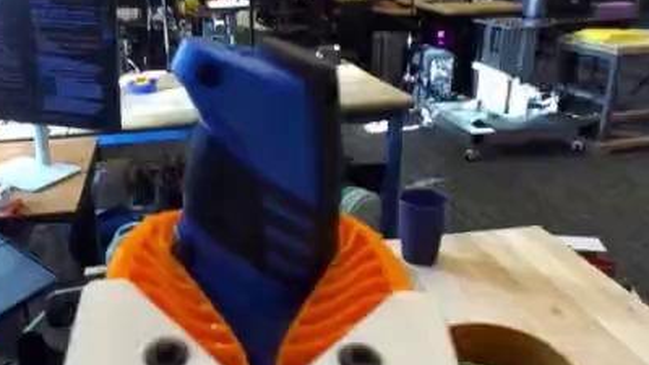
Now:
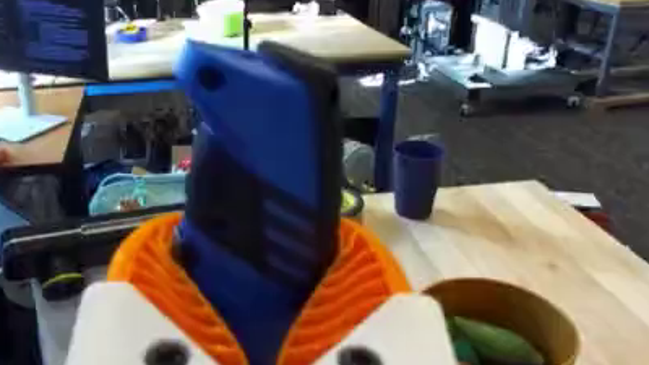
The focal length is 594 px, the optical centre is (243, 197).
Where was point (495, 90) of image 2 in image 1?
[499, 134]
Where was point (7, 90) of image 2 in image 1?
[23, 140]
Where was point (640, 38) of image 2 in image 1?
[640, 82]
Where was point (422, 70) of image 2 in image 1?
[426, 116]
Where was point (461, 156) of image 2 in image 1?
[466, 202]
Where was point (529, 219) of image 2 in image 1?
[533, 264]
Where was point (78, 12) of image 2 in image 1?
[94, 67]
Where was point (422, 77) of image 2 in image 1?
[426, 122]
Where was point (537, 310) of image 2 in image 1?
[542, 354]
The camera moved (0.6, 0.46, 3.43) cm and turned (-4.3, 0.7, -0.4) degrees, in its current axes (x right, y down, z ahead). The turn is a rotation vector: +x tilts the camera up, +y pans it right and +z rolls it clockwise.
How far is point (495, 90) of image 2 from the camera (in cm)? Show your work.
Same point in image 1: (499, 134)
Lens distortion: small
With the camera's turn undone = (499, 134) rotated by (4.3, -0.7, 0.4) degrees = (494, 91)
Shift in x = 494 − 495 = -1 px, too small to triangulate
Depth ≈ 389.3 cm
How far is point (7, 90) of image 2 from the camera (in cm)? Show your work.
Same point in image 1: (23, 140)
Lens distortion: small
With the camera's turn undone = (23, 140) rotated by (4.3, -0.7, 0.4) degrees = (13, 93)
Shift in x = 13 − 7 = 6 px, too small to triangulate
Depth ≈ 206.3 cm
